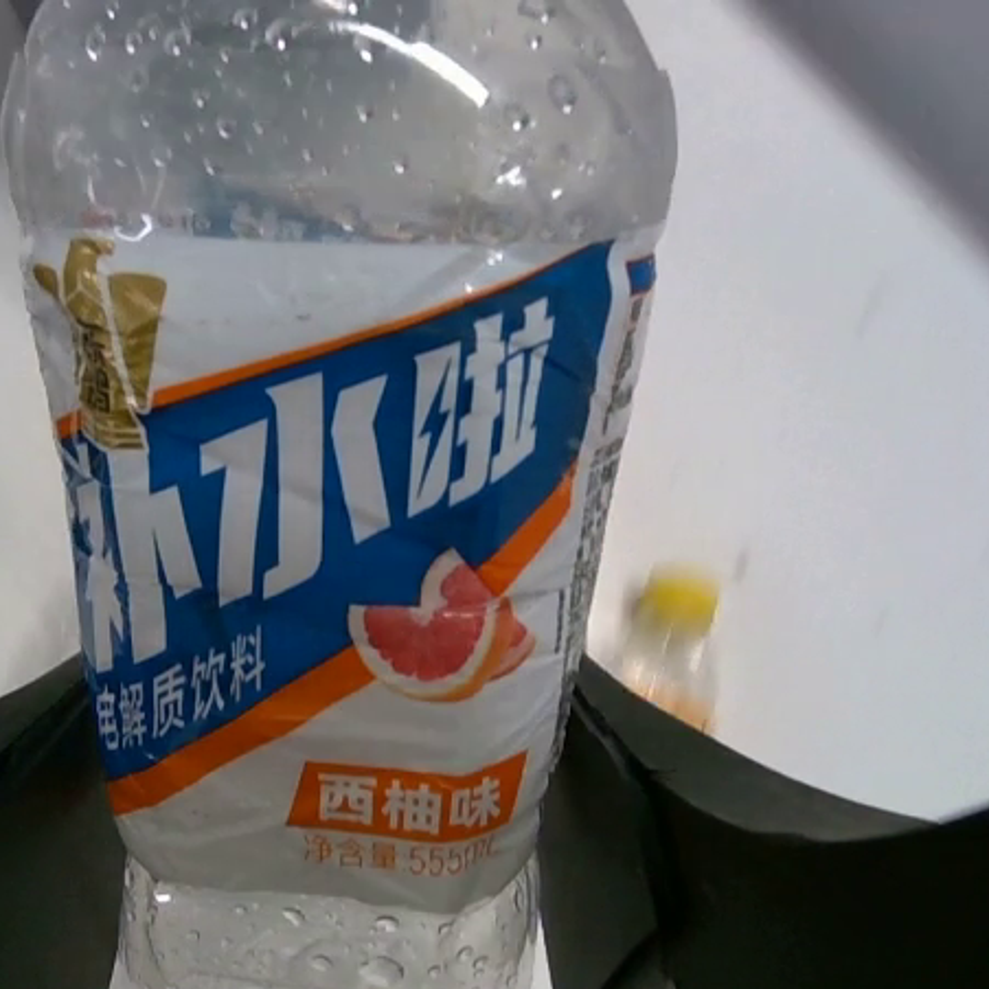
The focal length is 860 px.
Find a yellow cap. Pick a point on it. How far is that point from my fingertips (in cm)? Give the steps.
Where the fingertips would meet: at (341, 635), depth ≈ 14.9 cm
Yellow cap: at (680, 597), depth ≈ 38.3 cm
Ahead = object depth - fingertip depth = 38.3 - 14.9 = 23.4 cm
Right of the fingertips ≈ 14.2 cm
Down from the fingertips ≈ 0.9 cm
Total distance = √(ahead² + right² + down²) = √(23.4² + 14.2² + 0.9²) = 27.4 cm
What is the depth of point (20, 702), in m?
0.10
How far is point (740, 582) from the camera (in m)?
0.42
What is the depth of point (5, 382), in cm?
42.6
